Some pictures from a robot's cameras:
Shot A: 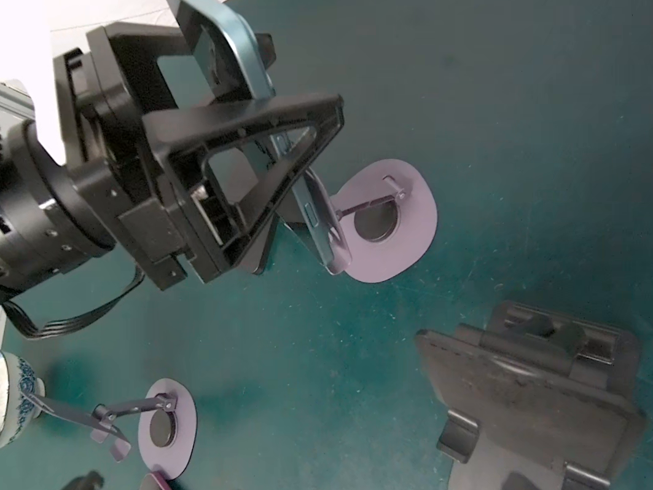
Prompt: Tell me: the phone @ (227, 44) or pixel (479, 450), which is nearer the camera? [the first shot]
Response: phone @ (227, 44)

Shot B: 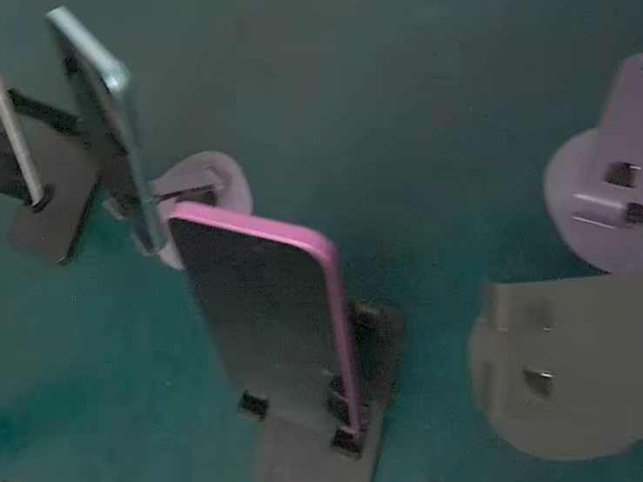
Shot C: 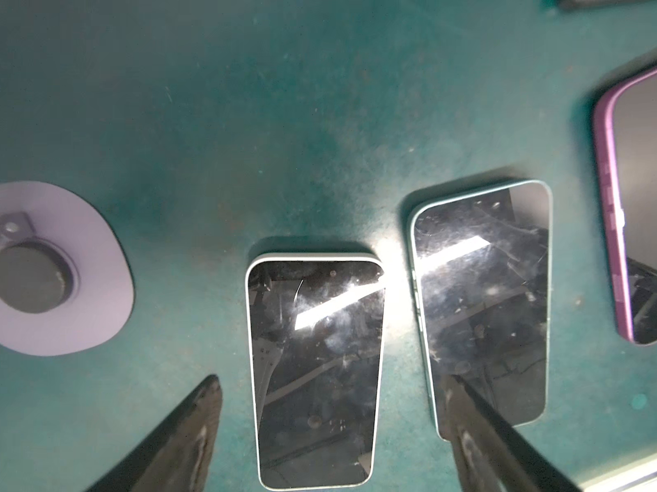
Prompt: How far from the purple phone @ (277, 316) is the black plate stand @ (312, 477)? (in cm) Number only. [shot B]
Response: 14.5

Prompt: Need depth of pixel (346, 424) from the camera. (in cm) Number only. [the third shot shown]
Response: 17.2

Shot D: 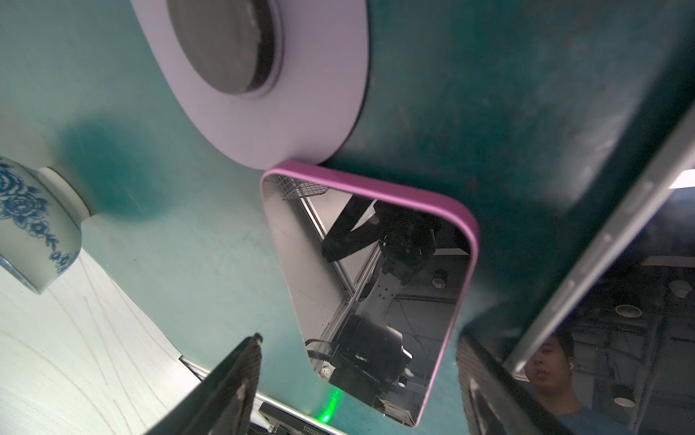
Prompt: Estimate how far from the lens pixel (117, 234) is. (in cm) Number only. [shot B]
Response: 43.8

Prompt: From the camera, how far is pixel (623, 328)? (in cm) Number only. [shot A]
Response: 22.3

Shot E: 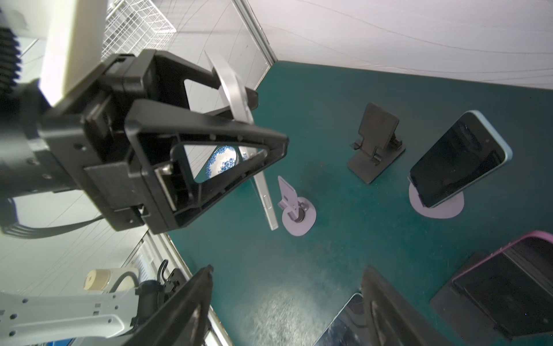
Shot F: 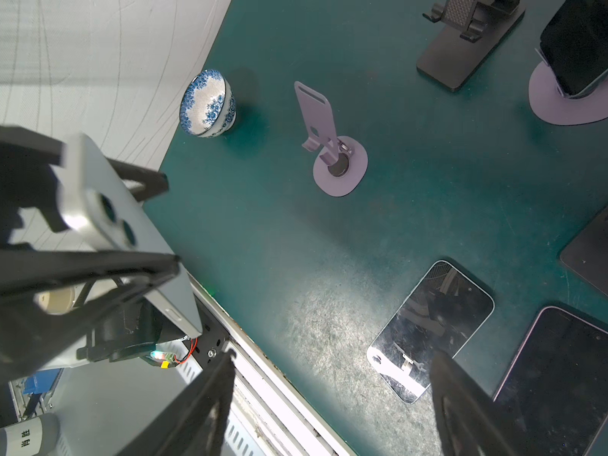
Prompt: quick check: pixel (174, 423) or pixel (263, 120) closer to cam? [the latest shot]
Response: pixel (174, 423)

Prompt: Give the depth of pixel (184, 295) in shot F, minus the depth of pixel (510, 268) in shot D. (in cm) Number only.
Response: 13.1

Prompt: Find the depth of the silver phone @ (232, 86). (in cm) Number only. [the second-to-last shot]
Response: 9.7

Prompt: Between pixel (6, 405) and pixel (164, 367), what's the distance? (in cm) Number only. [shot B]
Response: 13.8

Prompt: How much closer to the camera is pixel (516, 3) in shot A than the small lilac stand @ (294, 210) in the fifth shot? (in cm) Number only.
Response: 11.3

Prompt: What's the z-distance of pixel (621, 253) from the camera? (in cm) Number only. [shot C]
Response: 15.2

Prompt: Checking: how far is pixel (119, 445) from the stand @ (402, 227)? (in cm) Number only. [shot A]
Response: 27.8

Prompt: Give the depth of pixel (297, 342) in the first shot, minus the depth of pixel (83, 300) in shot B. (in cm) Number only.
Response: -10.3

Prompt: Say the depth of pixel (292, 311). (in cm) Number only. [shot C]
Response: 14.9

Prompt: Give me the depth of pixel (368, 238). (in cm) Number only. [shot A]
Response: 30.8

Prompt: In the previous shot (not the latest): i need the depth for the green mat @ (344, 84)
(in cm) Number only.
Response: 58.4

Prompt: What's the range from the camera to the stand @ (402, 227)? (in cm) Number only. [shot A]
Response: 29.8

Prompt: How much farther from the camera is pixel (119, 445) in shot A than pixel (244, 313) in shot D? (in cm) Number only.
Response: 13.3

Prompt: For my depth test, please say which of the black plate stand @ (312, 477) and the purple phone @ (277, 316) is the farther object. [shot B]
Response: black plate stand

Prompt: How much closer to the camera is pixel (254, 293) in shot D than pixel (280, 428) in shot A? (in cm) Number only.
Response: 15.7

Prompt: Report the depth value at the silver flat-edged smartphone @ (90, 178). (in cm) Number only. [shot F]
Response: 13.4

